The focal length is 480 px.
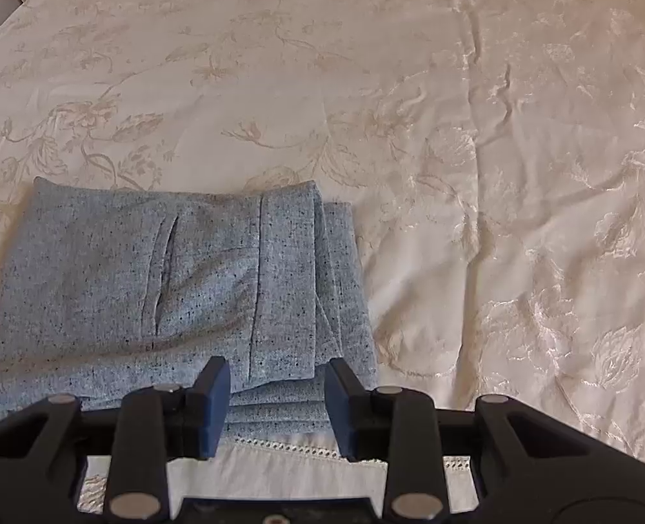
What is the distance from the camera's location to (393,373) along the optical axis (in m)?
0.336

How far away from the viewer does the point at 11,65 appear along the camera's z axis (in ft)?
2.069

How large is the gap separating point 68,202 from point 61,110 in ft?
0.614

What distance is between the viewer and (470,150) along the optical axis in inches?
18.14

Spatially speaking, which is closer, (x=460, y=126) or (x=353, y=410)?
(x=353, y=410)

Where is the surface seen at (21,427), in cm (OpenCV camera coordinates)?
(-5.5, 3.1, 7.2)

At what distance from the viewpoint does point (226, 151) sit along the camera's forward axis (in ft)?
1.534

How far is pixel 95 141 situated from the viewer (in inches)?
19.35

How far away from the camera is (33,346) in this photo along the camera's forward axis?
0.340 meters

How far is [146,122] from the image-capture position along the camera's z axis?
0.503 m

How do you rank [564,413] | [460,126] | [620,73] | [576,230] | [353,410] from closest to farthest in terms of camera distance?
[353,410]
[564,413]
[576,230]
[460,126]
[620,73]

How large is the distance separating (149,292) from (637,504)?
0.358 metres

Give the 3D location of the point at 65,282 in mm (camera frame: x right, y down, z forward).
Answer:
(-223, 18, 377)

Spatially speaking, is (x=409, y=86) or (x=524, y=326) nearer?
(x=524, y=326)

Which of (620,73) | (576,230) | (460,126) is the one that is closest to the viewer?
(576,230)

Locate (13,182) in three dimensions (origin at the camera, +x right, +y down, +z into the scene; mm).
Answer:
(-349, -91, 461)

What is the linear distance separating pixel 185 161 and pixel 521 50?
1.544 ft

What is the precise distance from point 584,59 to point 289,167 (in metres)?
0.470

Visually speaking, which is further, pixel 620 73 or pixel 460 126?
pixel 620 73

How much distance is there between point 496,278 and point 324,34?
0.414m

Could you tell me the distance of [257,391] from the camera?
0.327 metres

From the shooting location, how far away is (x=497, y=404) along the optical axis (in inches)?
3.54

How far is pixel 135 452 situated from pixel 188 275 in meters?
0.307
